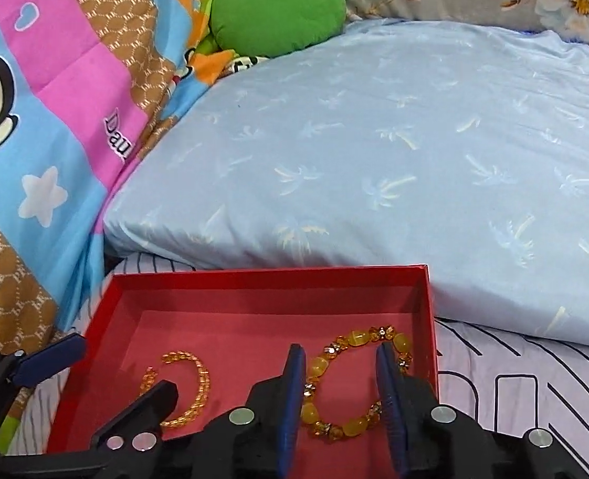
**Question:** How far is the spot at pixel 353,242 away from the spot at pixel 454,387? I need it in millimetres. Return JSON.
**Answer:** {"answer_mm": 114}

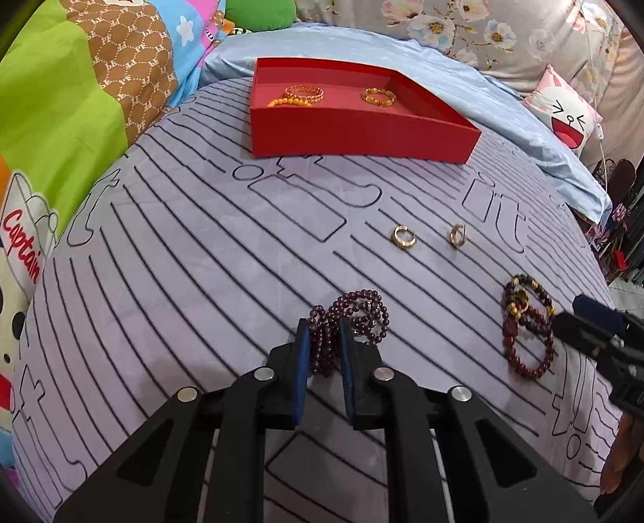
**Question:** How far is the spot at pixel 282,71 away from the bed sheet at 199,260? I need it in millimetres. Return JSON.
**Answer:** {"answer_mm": 345}

